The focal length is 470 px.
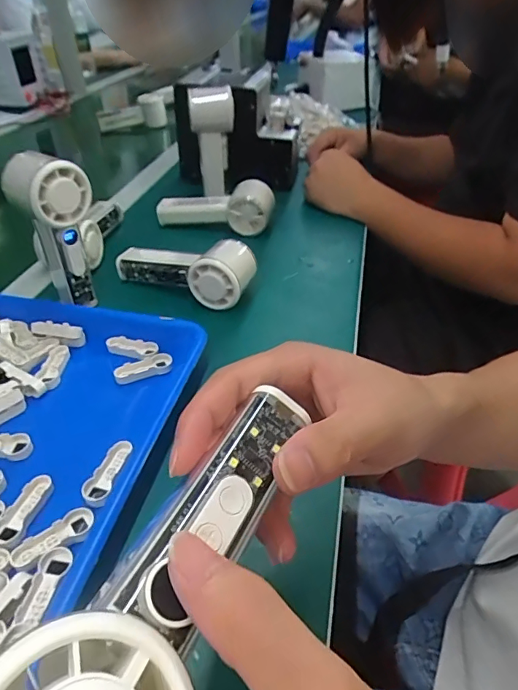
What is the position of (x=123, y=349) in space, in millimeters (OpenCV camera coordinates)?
(-126, 4, 442)

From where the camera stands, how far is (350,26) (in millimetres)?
2133

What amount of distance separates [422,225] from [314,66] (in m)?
0.808

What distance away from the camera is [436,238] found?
2.090ft

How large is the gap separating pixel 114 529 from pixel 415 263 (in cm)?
53.9

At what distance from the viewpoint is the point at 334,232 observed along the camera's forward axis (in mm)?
648

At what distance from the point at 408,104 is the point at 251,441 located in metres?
1.512

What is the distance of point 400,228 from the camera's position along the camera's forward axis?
66.1 centimetres

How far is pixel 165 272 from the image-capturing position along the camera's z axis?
20.26 inches

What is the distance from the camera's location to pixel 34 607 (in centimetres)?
26.6

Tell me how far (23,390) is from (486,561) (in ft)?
1.428

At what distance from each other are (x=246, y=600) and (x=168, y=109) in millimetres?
1188

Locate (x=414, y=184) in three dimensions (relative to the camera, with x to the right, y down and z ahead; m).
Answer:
(0.296, -0.304, 0.901)

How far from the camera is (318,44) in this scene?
1111 millimetres

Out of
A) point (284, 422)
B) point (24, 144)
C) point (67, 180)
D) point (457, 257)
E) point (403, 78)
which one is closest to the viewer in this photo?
point (284, 422)

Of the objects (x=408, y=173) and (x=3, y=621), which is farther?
(x=408, y=173)

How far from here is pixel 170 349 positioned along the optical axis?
1.411 feet

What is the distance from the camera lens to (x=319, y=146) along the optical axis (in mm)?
779

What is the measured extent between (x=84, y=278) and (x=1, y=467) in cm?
21.5

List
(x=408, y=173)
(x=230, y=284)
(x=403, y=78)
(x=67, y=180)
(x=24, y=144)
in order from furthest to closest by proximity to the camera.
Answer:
(x=403, y=78), (x=24, y=144), (x=408, y=173), (x=230, y=284), (x=67, y=180)

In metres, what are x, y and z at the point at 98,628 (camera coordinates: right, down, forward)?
(-0.041, 0.073, 0.122)

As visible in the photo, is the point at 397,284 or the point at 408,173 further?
the point at 408,173

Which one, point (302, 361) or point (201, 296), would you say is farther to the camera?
point (201, 296)
